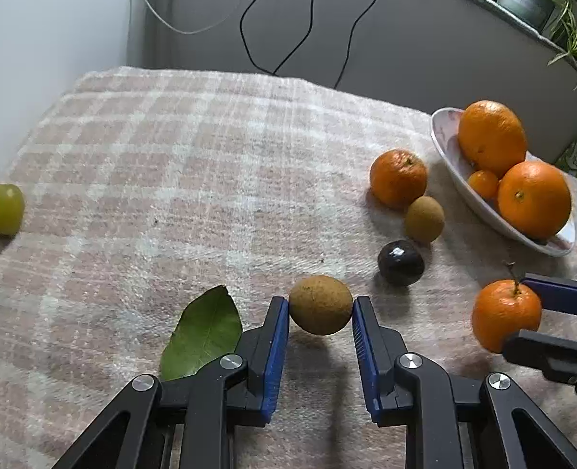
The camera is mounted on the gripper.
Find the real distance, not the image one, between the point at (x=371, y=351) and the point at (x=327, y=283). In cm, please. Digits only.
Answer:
4.0
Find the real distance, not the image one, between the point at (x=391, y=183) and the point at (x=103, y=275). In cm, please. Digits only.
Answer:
17.0
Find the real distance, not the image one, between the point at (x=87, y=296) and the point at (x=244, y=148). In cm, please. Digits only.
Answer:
13.7
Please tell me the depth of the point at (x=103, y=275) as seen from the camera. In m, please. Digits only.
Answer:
0.126
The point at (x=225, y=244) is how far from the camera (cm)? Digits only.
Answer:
15.2
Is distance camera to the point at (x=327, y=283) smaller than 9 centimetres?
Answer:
no
